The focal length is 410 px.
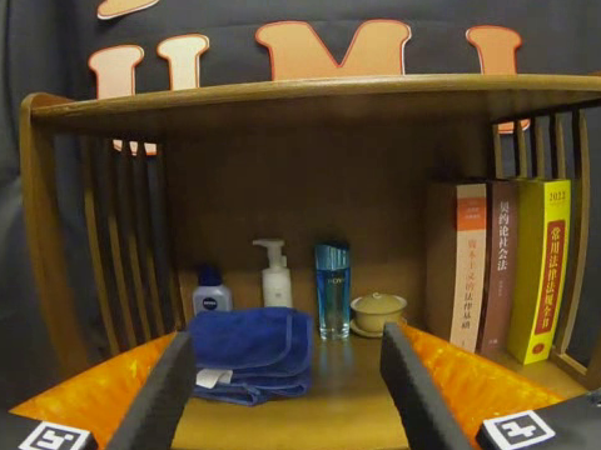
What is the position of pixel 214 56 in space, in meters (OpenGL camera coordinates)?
(-0.199, 0.447, -0.865)

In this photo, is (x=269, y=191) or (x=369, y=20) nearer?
(x=269, y=191)

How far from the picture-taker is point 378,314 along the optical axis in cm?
59.6

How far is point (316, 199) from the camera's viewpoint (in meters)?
0.653

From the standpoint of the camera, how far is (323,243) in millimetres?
619

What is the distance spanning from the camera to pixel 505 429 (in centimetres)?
7.2

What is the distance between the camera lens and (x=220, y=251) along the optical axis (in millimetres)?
667

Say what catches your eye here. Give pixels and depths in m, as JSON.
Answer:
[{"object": "white pump bottle", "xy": [276, 276], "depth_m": 0.635}, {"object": "folded blue towel", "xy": [254, 354], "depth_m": 0.476}, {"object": "small dark-capped bottle", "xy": [212, 291], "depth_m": 0.632}, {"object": "small lidded cup", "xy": [377, 313], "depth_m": 0.596}, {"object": "wooden shelf", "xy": [342, 95], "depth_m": 0.303}, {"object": "blue bottle", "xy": [332, 289], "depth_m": 0.621}]

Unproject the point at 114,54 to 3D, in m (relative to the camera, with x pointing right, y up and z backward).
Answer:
(-0.467, 0.480, -0.865)

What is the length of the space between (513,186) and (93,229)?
510mm

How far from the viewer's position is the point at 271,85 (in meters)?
0.290

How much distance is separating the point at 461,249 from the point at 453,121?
0.249 metres

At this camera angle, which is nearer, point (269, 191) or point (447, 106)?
point (447, 106)

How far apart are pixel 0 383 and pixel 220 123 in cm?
93.8

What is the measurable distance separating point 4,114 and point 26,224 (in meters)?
0.803

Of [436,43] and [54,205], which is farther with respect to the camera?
[436,43]

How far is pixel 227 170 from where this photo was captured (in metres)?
0.644

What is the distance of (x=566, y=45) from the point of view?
2.868ft
